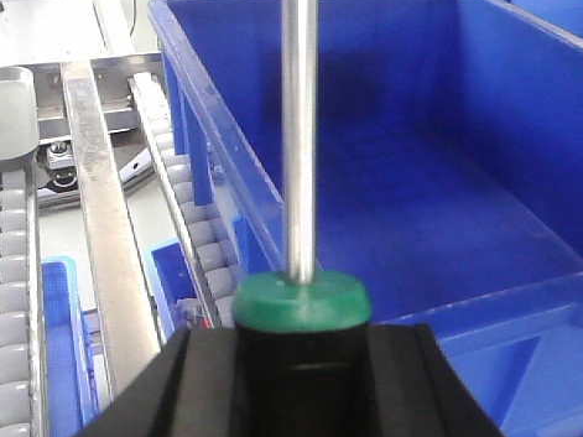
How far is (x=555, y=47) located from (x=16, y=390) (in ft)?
1.71

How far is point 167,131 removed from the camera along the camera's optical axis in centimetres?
73.5

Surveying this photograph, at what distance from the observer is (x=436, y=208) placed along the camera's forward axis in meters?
0.61

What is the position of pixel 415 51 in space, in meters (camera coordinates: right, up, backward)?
(0.143, 0.193, -0.702)

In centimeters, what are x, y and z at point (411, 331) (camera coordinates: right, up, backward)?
(2.2, -2.0, -10.9)

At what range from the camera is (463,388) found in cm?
9.7

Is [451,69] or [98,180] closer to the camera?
[98,180]

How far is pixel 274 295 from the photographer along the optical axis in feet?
0.35

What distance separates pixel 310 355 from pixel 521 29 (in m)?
0.56

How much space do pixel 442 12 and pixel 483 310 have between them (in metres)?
0.51

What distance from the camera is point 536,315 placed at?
0.860 ft

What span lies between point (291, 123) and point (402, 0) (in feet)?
1.97

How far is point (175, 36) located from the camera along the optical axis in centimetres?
51.2

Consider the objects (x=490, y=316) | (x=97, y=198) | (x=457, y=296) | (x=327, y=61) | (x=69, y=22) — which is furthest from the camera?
(x=69, y=22)

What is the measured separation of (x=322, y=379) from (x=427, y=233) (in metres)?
0.49

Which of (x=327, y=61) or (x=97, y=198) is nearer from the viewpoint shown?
(x=97, y=198)

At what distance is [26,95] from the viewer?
771mm

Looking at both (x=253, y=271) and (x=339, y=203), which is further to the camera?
(x=339, y=203)

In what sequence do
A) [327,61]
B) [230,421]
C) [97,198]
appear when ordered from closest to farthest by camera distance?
[230,421]
[97,198]
[327,61]

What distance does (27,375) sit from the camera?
0.46 meters

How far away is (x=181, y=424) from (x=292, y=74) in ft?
0.20

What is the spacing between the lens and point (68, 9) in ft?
4.84

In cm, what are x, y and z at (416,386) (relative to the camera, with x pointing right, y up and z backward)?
(1.9, -2.6, -9.3)
